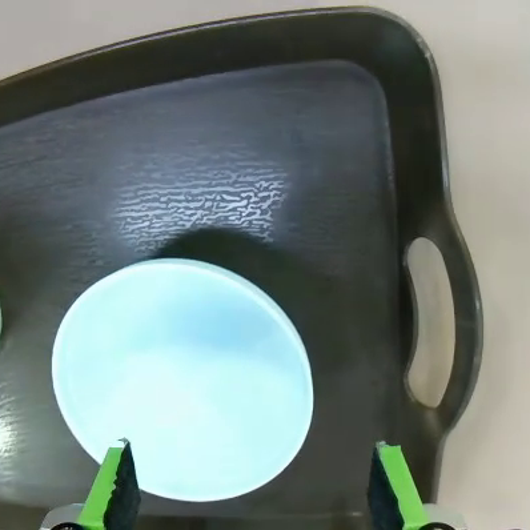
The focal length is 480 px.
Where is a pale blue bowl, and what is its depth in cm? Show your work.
Position in the image: (180, 380)
Edges: (70, 306), (299, 450)
Apparent span = √((299 − 70)² + (450 − 306)²) = 271 px
Actual span ≈ 11.2 cm
Distance = focal length × actual span ÷ apparent span = 480 × 11.2 ÷ 271 = 19.8 cm
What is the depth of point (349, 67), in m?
0.189
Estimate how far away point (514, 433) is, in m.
0.249
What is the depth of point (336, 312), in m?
0.233
